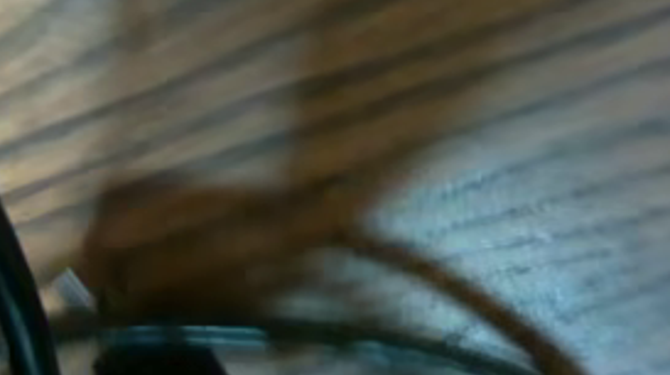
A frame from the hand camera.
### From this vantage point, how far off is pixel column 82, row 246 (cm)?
About 11.9 centimeters from the camera.

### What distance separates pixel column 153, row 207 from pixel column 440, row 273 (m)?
Straight line: 0.041 meters.

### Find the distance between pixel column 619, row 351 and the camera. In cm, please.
It's roughly 12.2 centimeters from the lens.

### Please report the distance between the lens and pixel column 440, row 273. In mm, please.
It's roughly 117 millimeters from the lens.

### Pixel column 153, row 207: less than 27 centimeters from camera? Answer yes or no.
Yes

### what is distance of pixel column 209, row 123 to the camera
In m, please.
Pixel column 209, row 123 sits about 0.108 meters away.

